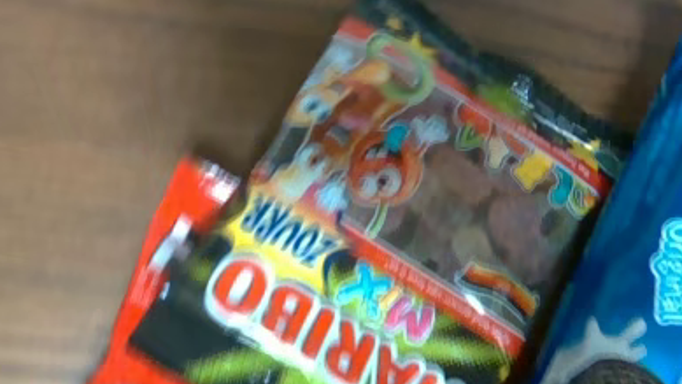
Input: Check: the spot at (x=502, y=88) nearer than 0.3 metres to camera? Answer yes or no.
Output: Yes
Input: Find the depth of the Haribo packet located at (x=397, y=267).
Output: 0.194 metres
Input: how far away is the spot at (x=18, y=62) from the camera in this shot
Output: 0.206 metres
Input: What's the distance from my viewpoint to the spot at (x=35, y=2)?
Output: 0.208 metres
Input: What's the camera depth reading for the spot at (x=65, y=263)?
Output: 0.203 metres
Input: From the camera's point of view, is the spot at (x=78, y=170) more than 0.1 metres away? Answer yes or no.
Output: Yes
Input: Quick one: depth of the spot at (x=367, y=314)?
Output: 0.189 metres
